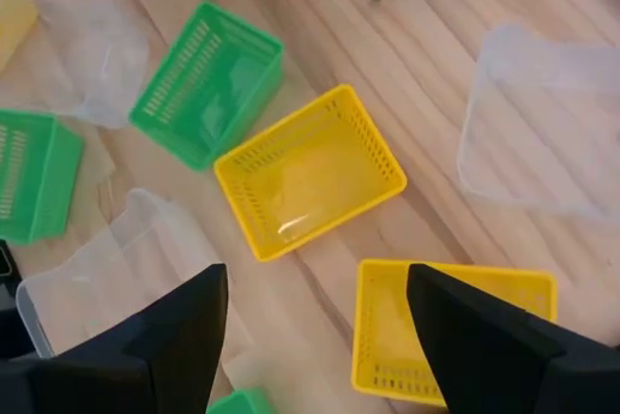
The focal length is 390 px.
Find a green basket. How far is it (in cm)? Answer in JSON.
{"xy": [218, 77], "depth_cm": 45.8}
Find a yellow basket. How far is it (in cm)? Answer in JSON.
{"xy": [391, 369], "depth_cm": 36.7}
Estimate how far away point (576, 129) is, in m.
0.352
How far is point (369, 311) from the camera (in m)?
0.367
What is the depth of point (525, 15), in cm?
37.4
